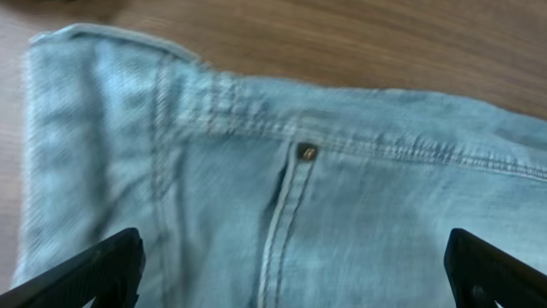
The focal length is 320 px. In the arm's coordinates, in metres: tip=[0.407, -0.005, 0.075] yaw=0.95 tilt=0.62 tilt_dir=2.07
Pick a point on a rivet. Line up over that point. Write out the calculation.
Rivet: pixel (305, 153)
Where the gripper would land: (247, 205)
Error right in the image ≈ 0.033 m
Error up in the image ≈ 0.030 m
Image right, in the arm's axes = (cos(yaw), sin(yaw)) = (cos(0.95), sin(0.95)) = (0.582, 0.813)
Image up, in the arm's axes = (-sin(yaw), cos(yaw)) = (-0.813, 0.582)
Move = error right × image right + error up × image up = 0.033 × (0.582, 0.813) + 0.030 × (-0.813, 0.582) = (-0.005, 0.044) m
New position = tip + move = (0.407, -0.005) + (-0.005, 0.044) = (0.402, 0.039) m
Distance to move = √((-0.005)² + 0.044²) = 0.044 m
Lined up to begin with (within 0.02 m)? 0.044 ≥ 0.02, so no
